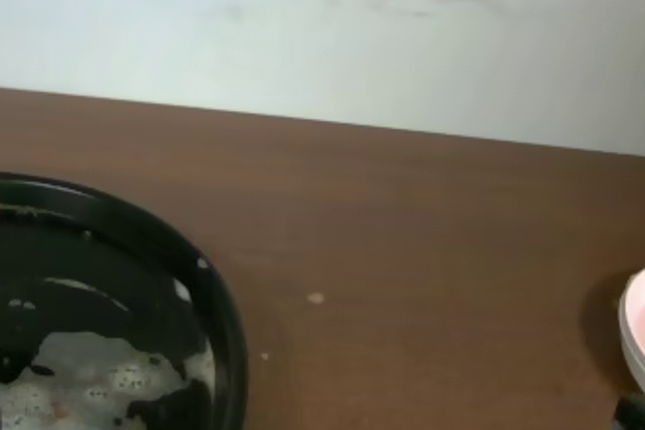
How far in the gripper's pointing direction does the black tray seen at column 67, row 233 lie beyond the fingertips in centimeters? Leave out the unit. 29.4
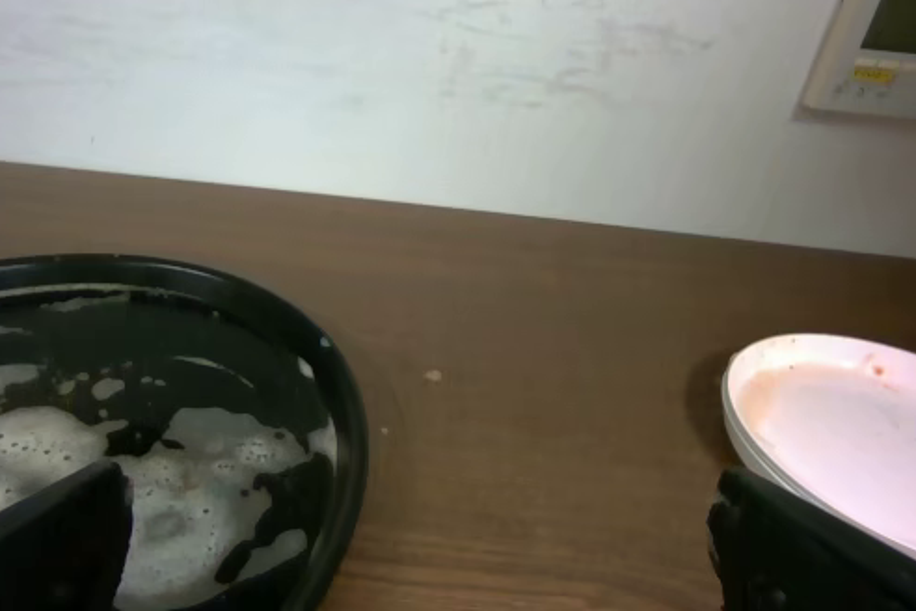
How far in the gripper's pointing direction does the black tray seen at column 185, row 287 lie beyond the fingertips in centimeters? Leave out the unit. 31.4
